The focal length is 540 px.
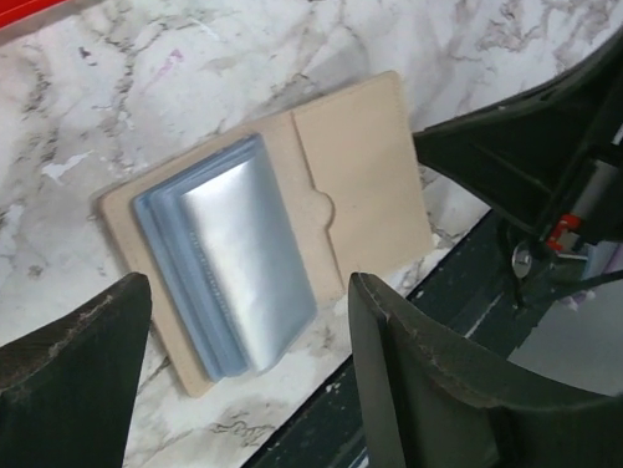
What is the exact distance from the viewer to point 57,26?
0.620 feet

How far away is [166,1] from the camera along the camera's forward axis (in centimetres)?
21.6

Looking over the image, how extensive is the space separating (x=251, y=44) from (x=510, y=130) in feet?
0.419

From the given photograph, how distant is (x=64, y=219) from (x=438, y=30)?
25.5 cm

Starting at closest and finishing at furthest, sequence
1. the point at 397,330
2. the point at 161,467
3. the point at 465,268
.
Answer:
the point at 397,330, the point at 161,467, the point at 465,268

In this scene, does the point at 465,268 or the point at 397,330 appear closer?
the point at 397,330

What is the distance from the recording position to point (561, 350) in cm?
52.2

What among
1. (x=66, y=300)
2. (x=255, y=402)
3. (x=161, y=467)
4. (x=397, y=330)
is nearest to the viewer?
(x=397, y=330)

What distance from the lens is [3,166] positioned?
0.601ft

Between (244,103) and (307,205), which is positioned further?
(307,205)

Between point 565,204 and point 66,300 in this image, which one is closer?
point 66,300

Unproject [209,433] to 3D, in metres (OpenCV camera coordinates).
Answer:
(-0.050, 0.097, 0.261)

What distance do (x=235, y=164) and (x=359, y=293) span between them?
0.431 ft

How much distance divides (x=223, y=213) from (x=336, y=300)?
0.313 ft

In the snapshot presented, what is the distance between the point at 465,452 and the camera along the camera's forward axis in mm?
64

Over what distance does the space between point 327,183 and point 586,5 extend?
1.145 ft

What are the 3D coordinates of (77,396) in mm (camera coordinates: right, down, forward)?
(-39, 27, 89)

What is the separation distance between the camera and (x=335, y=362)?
12.42 inches

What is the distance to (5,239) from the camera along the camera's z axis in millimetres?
187

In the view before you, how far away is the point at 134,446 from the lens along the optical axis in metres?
0.235

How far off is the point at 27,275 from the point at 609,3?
1.797 feet

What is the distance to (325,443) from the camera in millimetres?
320

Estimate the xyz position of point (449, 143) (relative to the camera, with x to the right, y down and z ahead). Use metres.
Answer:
(0.071, -0.046, 0.280)
